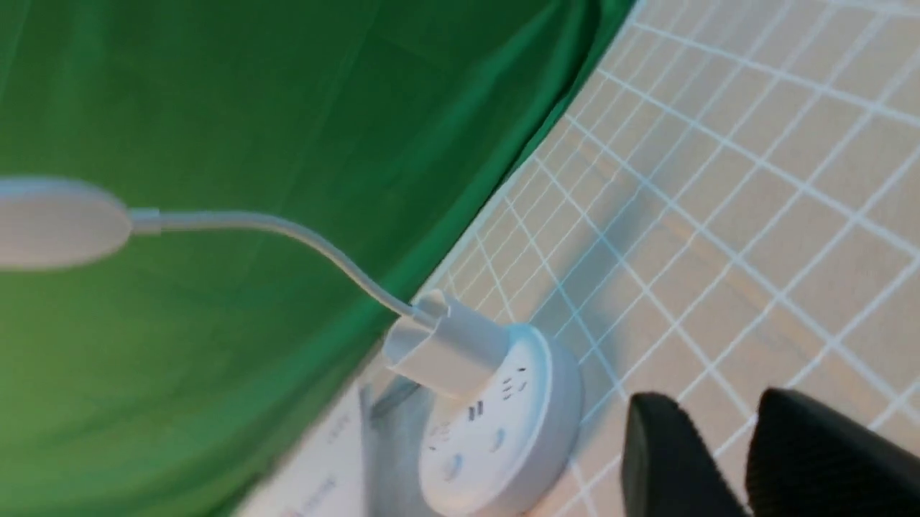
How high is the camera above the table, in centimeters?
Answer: 25.8 cm
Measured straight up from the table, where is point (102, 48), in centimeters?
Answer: 36.4 cm
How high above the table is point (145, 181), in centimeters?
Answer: 28.1 cm
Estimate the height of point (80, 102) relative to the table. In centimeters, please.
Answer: 35.9 cm
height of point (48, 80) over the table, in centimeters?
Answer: 38.9 cm
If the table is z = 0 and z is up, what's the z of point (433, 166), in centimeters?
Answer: 6.6 cm
